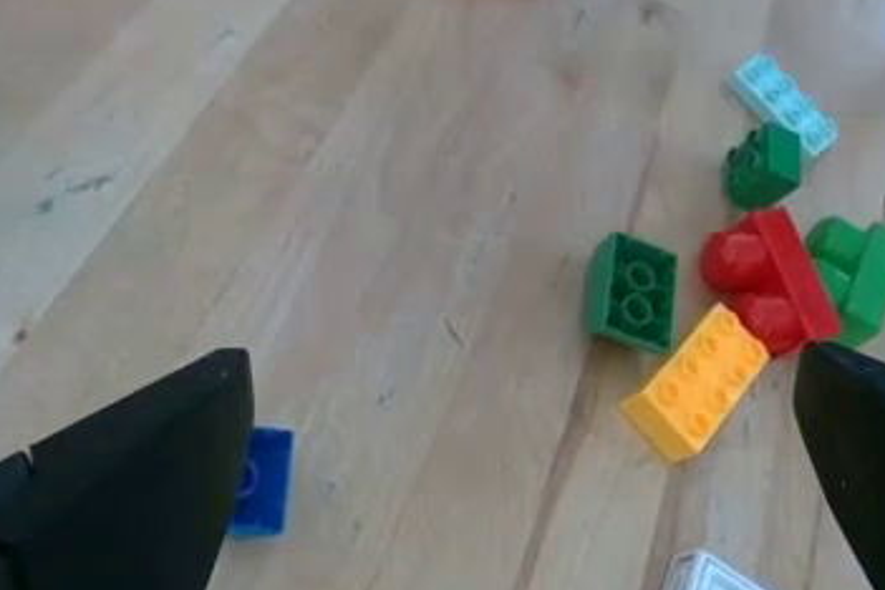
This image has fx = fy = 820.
Q: Against the small blue brick located at (266,482), is the green brick located at (629,288) positioned right or left in this shot?
A: right
Q: Up or down in the image: which way must the green brick located at (629,288) move to reach the small blue brick located at (266,482)?
A: down
